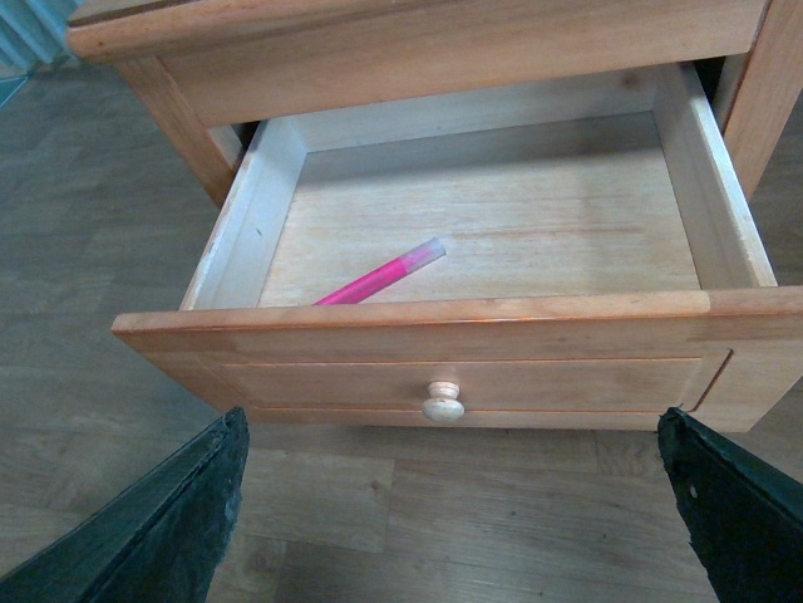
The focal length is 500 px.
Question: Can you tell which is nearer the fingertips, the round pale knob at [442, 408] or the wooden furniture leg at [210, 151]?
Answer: My pick is the round pale knob.

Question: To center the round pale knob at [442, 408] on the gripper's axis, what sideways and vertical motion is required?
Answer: You'd move 1.4 cm to the right and 12.2 cm down.

